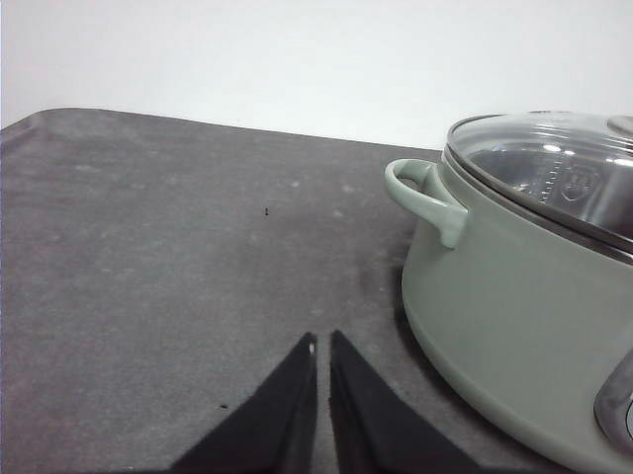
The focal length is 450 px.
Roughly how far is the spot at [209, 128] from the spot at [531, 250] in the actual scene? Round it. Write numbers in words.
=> Fifty-nine centimetres
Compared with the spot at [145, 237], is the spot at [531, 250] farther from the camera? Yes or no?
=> No
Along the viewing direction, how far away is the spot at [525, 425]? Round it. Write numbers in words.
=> Twenty-three centimetres
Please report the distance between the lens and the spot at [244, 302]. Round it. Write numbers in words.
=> Thirty-four centimetres
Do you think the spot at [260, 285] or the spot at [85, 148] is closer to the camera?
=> The spot at [260, 285]
